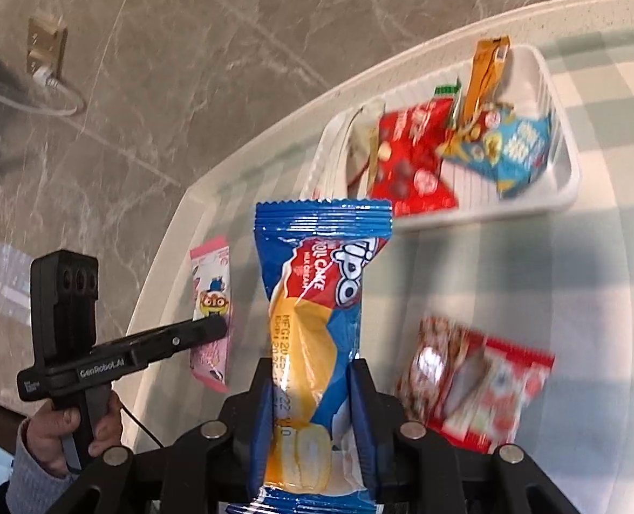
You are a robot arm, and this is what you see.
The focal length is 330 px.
Operator: nearer the camera? the spot at (x=343, y=314) or the spot at (x=400, y=140)
Robot: Should be the spot at (x=343, y=314).
Operator: Estimate how far from the lens the spot at (x=329, y=269) is. Use millimeters.
Robot: It's about 126 mm away.
Operator: how far away is the spot at (x=424, y=171) from the spot at (x=100, y=395)
Use millimeters.
Robot: Around 296 mm, point to point.
